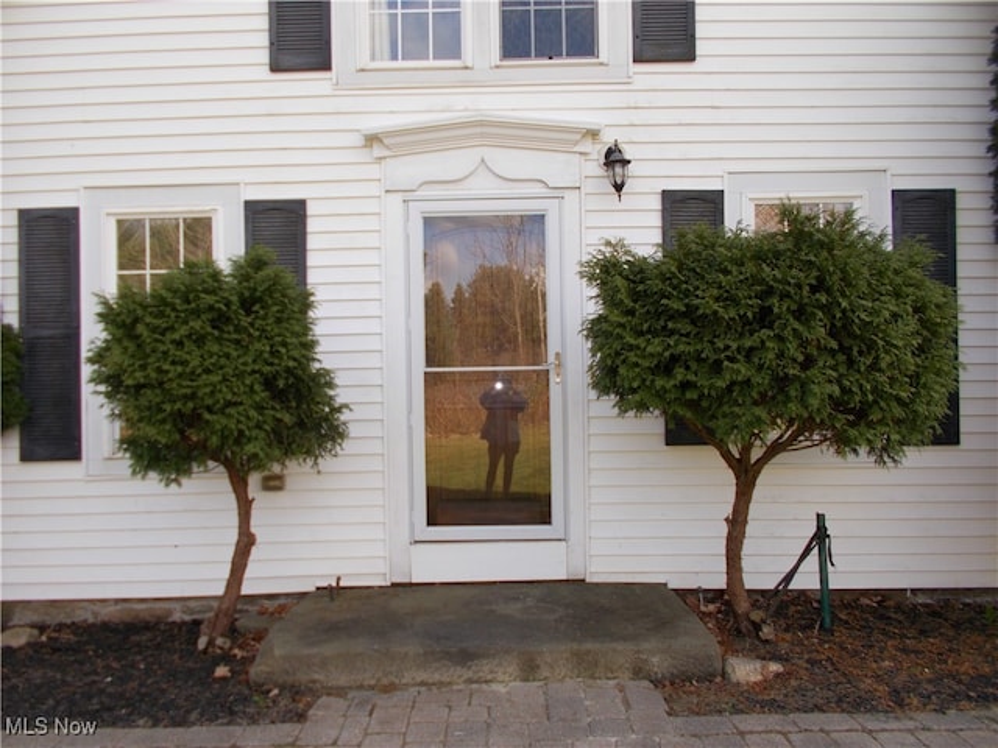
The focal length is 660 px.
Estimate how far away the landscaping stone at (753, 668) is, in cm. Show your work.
Edge pixels: (723, 664), (783, 672)
Real span ≈ 28.1 cm
Apparent span = √((783 - 723)² + (672 - 664)²) = 61 px
Distance = focal length · real span / apparent span = 660 · 28.1 / 61 = 304.0 cm
